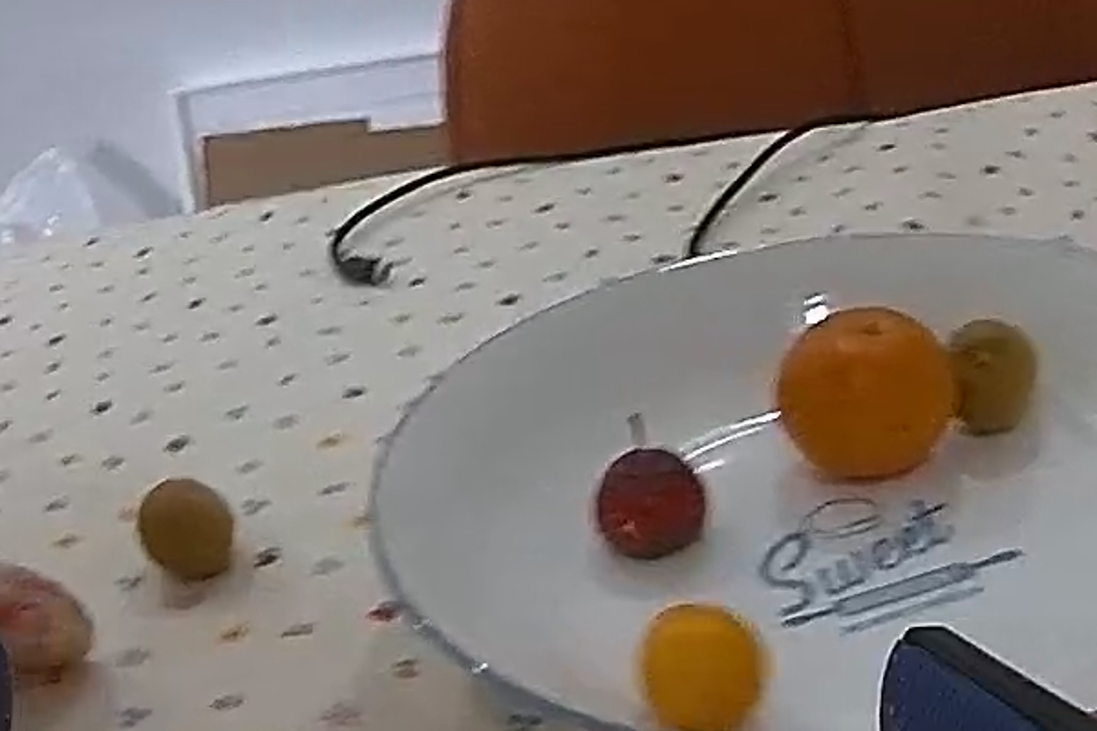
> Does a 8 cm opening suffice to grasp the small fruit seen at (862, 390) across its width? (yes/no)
Yes
